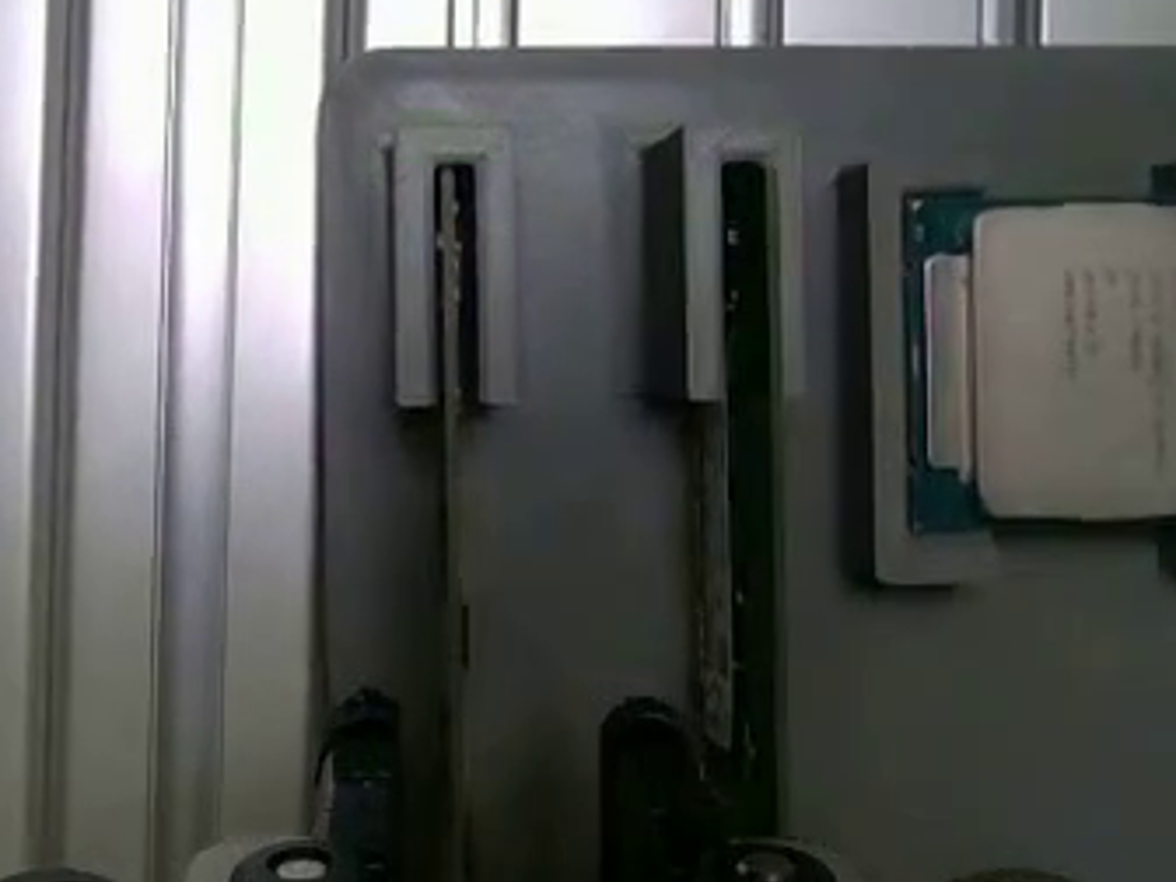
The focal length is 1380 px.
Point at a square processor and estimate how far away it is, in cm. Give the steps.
Position in the image: (1097, 341)
Endpoints: (1095, 202), (1099, 524)
Apparent size = √((1099 - 1095)² + (524 - 202)²) = 322 px
Actual size ≈ 4.3 cm
Distance = focal length · actual size / apparent size = 1380 · 4.3 / 322 = 18.4 cm
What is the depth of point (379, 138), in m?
0.193
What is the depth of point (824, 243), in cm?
19.4
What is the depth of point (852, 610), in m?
0.194
